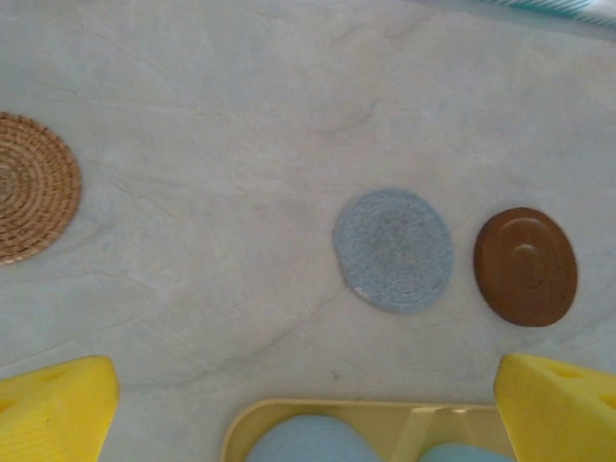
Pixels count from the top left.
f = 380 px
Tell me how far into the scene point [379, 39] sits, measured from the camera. ~359mm
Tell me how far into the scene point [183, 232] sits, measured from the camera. ~282mm
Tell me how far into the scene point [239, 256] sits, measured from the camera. ~289mm
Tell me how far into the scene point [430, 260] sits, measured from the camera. ~323mm
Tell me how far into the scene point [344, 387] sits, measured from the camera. ~291mm
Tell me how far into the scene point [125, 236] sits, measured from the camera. ~271mm
